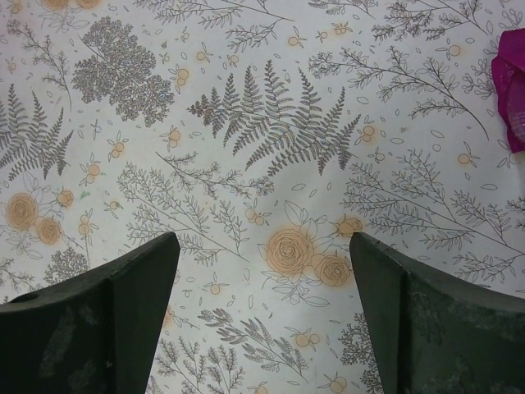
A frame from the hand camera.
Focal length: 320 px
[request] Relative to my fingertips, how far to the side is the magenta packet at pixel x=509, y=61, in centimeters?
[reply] 17.0 centimeters to the right.
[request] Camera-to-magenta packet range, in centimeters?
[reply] 21.8 centimeters.
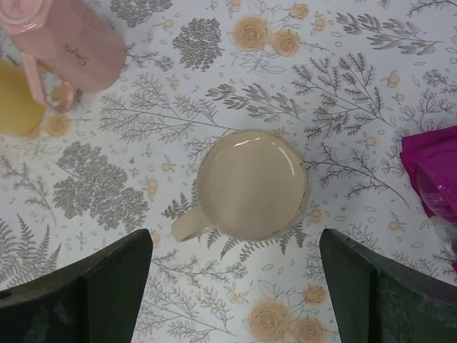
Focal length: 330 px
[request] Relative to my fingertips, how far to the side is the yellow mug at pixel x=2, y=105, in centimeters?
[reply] 24.5 centimeters to the left.
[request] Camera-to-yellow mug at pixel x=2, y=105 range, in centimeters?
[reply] 34.1 centimeters.
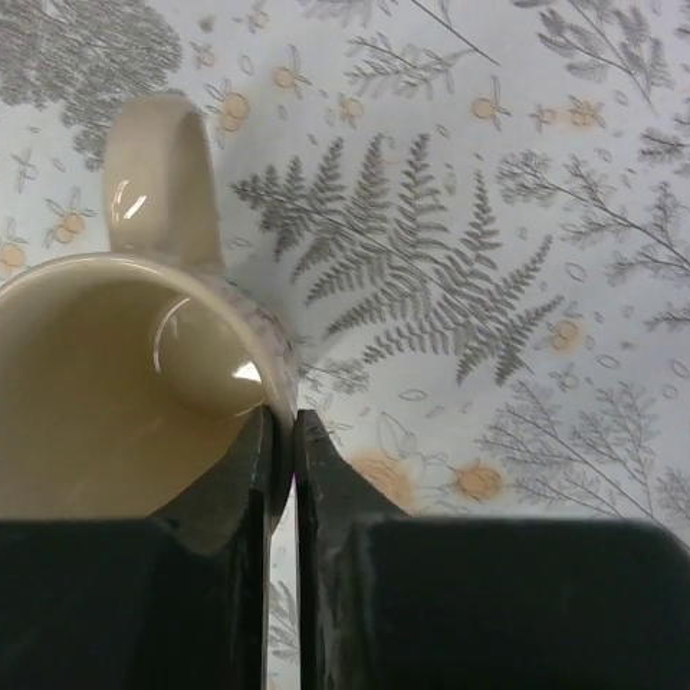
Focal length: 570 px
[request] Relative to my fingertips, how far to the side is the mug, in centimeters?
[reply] 5.9 centimeters to the left.
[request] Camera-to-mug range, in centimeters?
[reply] 19.1 centimeters.
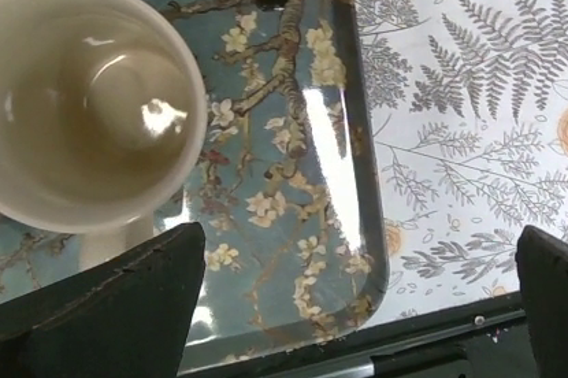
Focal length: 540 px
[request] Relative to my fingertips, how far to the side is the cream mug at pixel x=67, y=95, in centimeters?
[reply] 16.0 centimeters to the left.
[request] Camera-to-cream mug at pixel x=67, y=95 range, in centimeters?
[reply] 28.8 centimeters.
